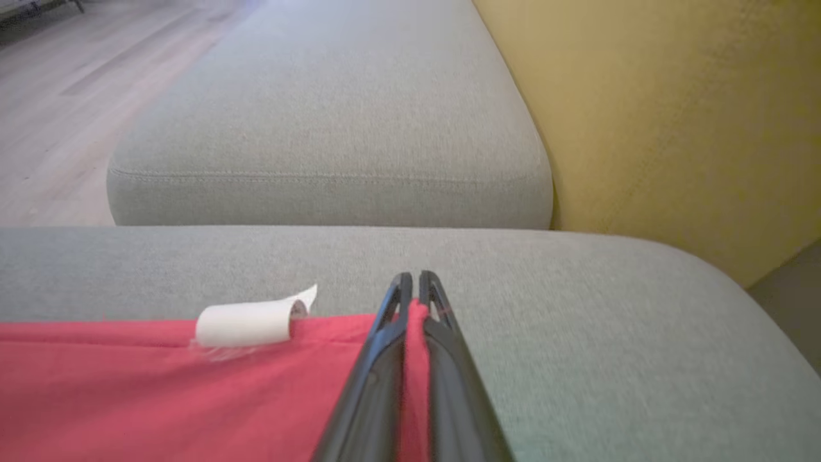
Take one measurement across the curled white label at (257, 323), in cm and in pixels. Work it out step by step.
Real span ≈ 2.4 cm
Edges: (253, 302), (262, 345)
Span in pixels = √((262 - 253)² + (345 - 302)²) = 44 px
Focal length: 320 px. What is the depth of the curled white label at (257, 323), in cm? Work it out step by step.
Distance = focal length · real span / span in pixels = 320 · 2.4 / 44 = 17.5 cm
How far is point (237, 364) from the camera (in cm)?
15.5
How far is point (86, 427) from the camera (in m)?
0.134
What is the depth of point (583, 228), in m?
0.377
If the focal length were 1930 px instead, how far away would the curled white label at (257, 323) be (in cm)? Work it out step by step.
Distance = focal length · real span / span in pixels = 1930 · 2.4 / 44 = 105.3 cm
